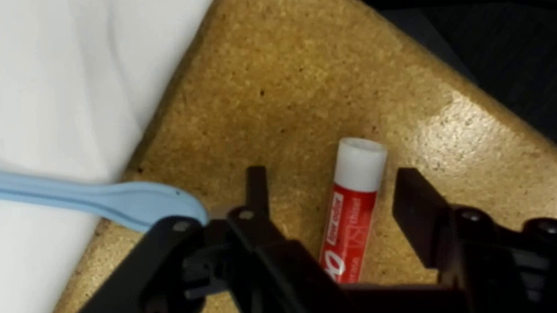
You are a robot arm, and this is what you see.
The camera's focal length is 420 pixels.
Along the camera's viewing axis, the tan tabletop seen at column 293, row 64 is 6 inches out.
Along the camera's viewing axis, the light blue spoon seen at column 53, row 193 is 6 inches out.
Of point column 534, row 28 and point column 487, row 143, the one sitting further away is point column 534, row 28.
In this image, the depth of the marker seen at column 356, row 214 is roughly 6 inches.
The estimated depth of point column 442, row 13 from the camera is 34 inches.
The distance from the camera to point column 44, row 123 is 6 inches.
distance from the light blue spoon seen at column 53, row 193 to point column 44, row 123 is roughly 1 inch
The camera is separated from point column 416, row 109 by 6 inches.
